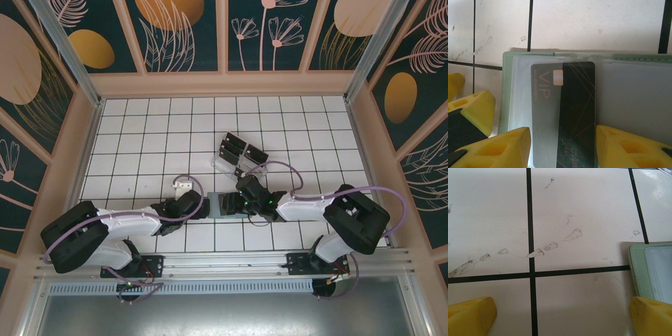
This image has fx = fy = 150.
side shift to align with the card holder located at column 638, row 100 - right 0.042 meters
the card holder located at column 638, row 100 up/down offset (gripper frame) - up 0.025 meters
